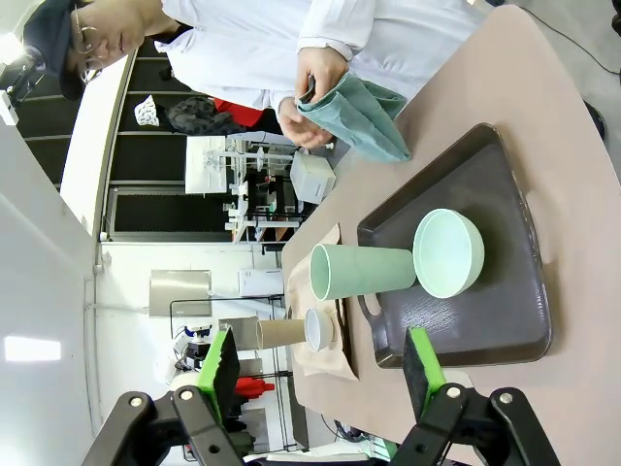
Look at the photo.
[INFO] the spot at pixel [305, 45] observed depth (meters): 0.49
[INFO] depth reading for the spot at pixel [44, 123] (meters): 3.73
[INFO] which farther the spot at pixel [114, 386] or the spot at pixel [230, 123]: spot at pixel [114, 386]
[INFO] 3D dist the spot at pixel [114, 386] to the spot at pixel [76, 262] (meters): 1.66
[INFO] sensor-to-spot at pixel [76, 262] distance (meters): 3.34
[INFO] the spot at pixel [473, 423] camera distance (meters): 0.09
